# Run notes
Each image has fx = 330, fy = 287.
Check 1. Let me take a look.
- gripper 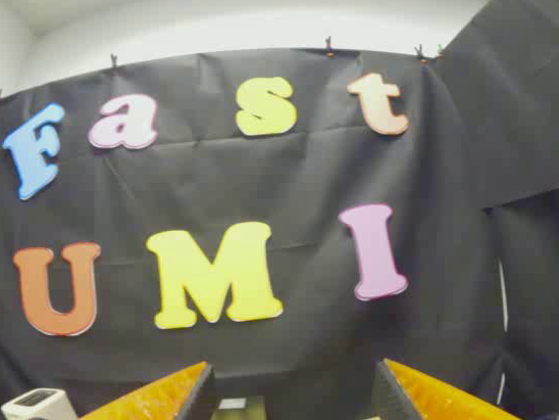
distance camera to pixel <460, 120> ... 1.008 metres
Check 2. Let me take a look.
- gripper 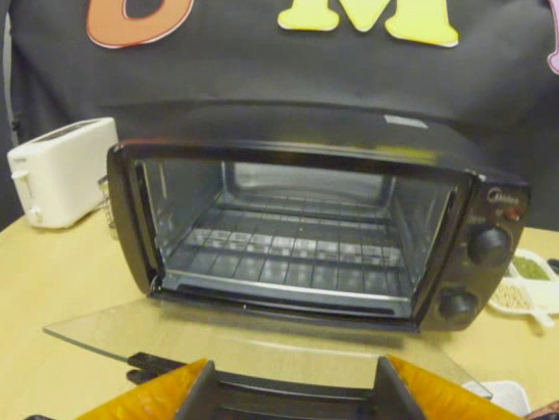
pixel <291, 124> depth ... 0.306 metres
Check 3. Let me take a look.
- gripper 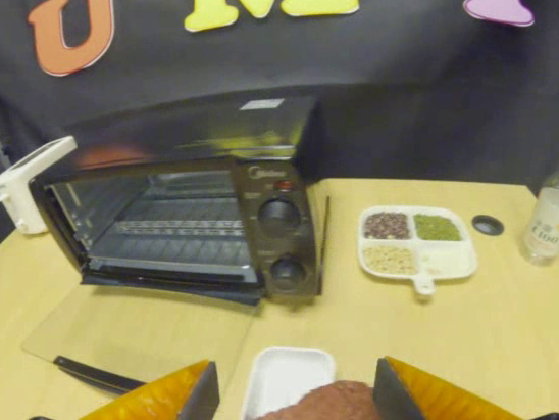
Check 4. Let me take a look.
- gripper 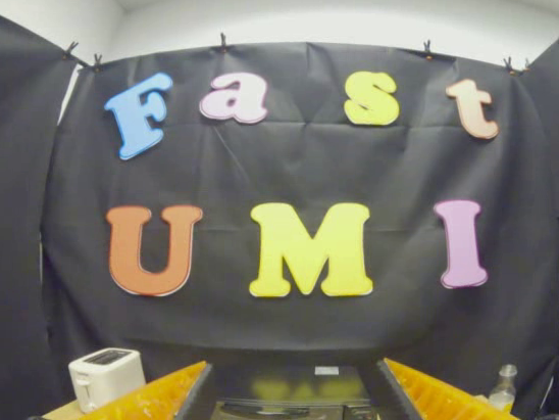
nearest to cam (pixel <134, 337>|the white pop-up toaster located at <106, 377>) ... the white pop-up toaster located at <106, 377>
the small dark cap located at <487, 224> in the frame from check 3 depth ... 0.435 metres
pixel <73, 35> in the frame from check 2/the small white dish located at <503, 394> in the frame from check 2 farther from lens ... pixel <73, 35> in the frame from check 2
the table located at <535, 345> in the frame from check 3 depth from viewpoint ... 0.242 metres
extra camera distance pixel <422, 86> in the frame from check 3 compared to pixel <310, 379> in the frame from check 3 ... 0.314 metres
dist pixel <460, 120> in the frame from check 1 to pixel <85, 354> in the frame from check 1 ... 1.495 metres
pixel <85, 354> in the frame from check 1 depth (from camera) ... 0.728 metres
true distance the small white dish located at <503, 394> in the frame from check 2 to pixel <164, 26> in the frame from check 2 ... 0.831 metres
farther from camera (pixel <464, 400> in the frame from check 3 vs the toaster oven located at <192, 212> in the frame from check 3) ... the toaster oven located at <192, 212> in the frame from check 3
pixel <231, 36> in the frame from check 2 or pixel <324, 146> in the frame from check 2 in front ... pixel <324, 146> in the frame from check 2
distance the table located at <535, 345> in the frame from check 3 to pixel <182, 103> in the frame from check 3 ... 0.774 metres
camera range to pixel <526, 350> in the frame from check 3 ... 0.241 metres
